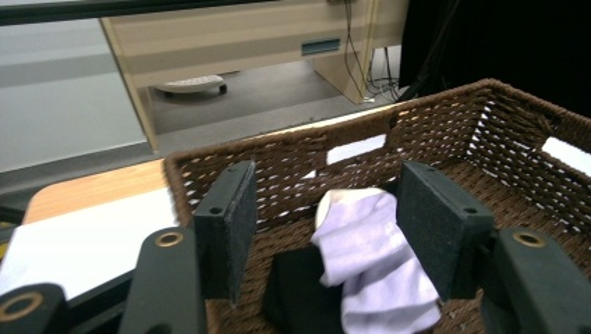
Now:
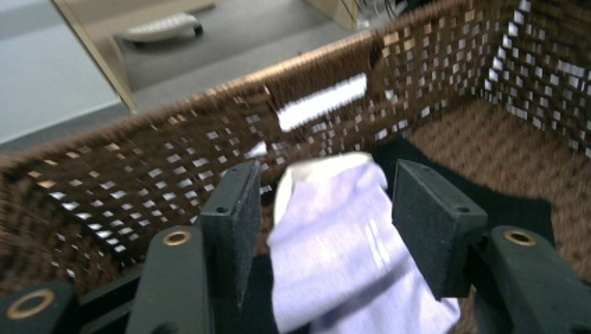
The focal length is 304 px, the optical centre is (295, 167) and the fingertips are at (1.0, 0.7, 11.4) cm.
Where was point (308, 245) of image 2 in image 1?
[346, 236]
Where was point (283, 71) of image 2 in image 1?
[336, 124]
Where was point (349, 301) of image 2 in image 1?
[374, 267]
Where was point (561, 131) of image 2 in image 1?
[519, 189]
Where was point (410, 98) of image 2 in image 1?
[413, 154]
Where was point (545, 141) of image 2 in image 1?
[509, 195]
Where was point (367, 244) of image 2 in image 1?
[385, 235]
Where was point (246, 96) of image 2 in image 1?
[312, 137]
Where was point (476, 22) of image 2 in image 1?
[459, 110]
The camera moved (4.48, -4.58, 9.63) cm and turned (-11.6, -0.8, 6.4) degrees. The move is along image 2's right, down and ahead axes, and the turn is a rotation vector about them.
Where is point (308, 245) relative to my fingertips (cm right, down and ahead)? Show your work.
Match in image 1: (346, 236)
Lens distortion: small
Corrected for the turn = (346, 236) rotated by (11.6, 0.8, -6.4) degrees = (353, 167)
Parallax in y = 167 - 245 = -78 px
Pixels from centre = 167 - 167 = 0 px
Depth = (focal length · move down - pixels from centre · move ahead) / parallax = (304 · (-4.58) - 0 · 9.63) / (-78) = (-1392.32 - 0) / (-78) = -1392.32 / (-78) = 17.9 cm
Right of the camera = (x - centre x) · depth / focal length = (308 - 295) · 17.9 / 304 = 0.8 cm
Down from the camera = (y - centre y) · depth / focal length = (245 - 167) · 17.9 / 304 = 4.6 cm
Offset = (right, down, depth) - fingertips = (0.8, 4.6, 17.9) - (1.0, 0.7, 11.4) = (-0.2, 3.9, 6.5) cm
Is that point where the fingertips would close? no
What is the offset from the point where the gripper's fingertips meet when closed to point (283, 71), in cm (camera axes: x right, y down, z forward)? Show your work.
Match in image 1: (336, 124)
Lens distortion: small
Corrected for the turn = (336, 124) rotated by (11.6, 0.8, -6.4) degrees = (334, 54)
Parallax in x = 334 - 283 = 51 px
Pixels from centre = 334 - 295 = 39 px
Depth = (focal length · move right - pixels from centre · move ahead) / parallax = (304 · 4.48 - 39 · 9.63) / 51 = (1361.92 - 375.57) / 51 = 986.35 / 51 = 19.3 cm
Right of the camera = (x - centre x) · depth / focal length = (283 - 295) · 19.3 / 304 = -0.8 cm
Down from the camera = (y - centre y) · depth / focal length = (71 - 167) · 19.3 / 304 = -6.1 cm
Offset = (right, down, depth) - fingertips = (-0.8, -6.1, 19.3) - (1.0, 0.7, 11.4) = (-1.8, -6.8, 7.9) cm
Is that point where the fingertips would close? no
